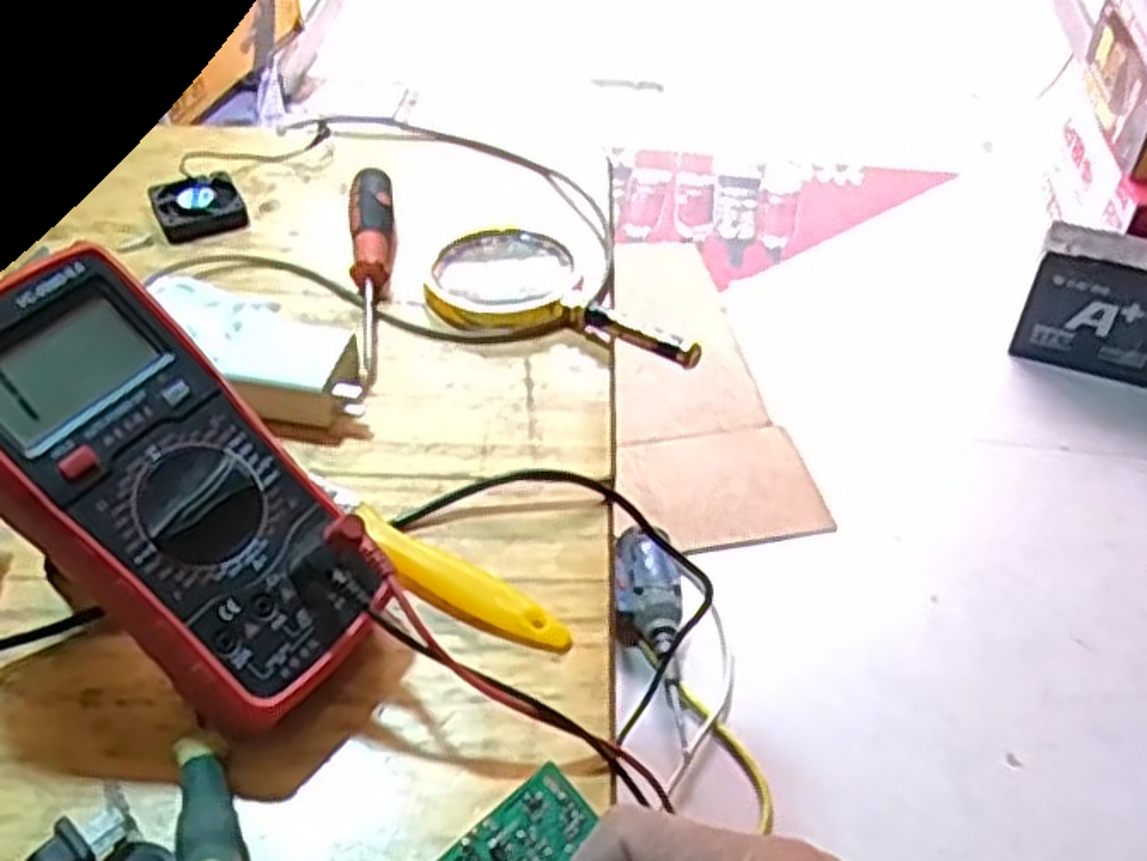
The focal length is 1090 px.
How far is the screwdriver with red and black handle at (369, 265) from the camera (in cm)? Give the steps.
Endpoints: (364, 168), (373, 385)
Actual size ≈ 12.2 cm
Size in pixels = √((373 − 364)² + (385 − 168)²) = 217 px
Distance = focal length × actual size / size in pixels = 1090 × 12.2 / 217 = 61.3 cm
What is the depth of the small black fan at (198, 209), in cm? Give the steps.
Endpoints: (154, 217), (241, 195)
Actual size ≈ 5.5 cm
Size in pixels = √((241 − 154)² + (217 − 195)²) = 90 px
Distance = focal length × actual size / size in pixels = 1090 × 5.5 / 90 = 66.6 cm
